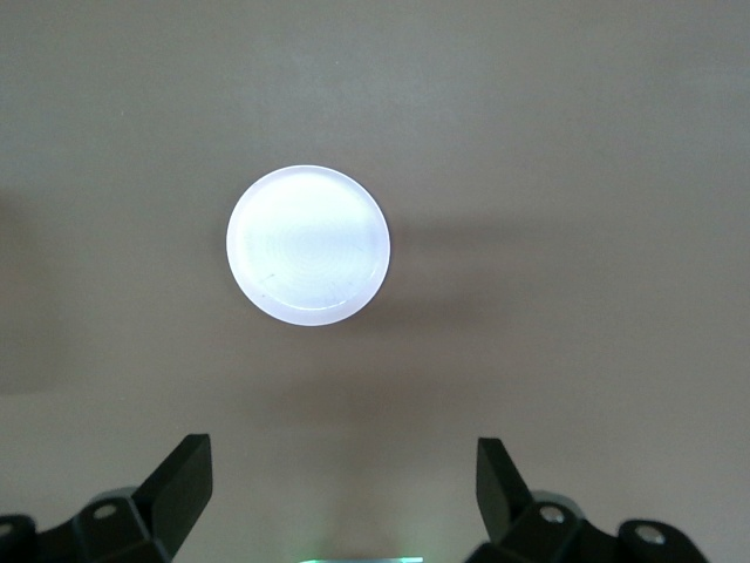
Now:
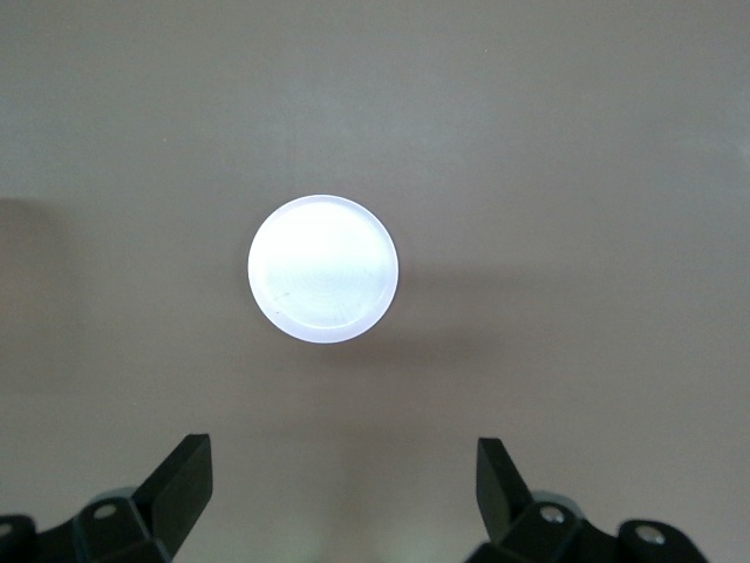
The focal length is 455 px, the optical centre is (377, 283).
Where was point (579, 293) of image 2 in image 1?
[588, 256]
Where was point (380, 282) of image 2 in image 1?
[371, 257]
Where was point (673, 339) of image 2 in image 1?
[690, 299]
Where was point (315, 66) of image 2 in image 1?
[282, 17]
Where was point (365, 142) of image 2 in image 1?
[344, 102]
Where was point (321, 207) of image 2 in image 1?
[301, 178]
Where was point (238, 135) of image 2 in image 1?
[203, 103]
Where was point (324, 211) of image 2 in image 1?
[304, 183]
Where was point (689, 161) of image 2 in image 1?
[709, 101]
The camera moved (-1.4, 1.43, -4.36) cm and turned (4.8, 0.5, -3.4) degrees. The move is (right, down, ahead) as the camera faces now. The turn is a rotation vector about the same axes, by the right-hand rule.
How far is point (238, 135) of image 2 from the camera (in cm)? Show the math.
Same point in image 1: (203, 103)
Lens distortion: small
With the camera's turn undone = (203, 103) rotated by (-4.8, -0.5, 3.4) degrees = (213, 136)
Disparity in x = 213 - 238 = -25 px
Pixels from centre = 213 - 377 = -164 px
Depth = (focal length * move right - pixels from centre * move ahead) / disparity = (455 * (-1.4) - (-164) * (-4.36)) / (-25) = (-637 - 715.04) / (-25) = -1352.04 / (-25) = 54.1 cm
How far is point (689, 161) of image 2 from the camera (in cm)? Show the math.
Same point in image 1: (709, 101)
Lens distortion: small
With the camera's turn undone = (709, 101) rotated by (-4.8, -0.5, 3.4) degrees = (703, 164)
Disparity in x = 703 - 689 = 14 px
Pixels from centre = 703 - 377 = 326 px
Depth = (focal length * move right - pixels from centre * move ahead) / disparity = (455 * (-1.4) - 326 * (-4.36)) / 14 = (-637 - (-1421.36)) / 14 = 784.36 / 14 = 56.0 cm
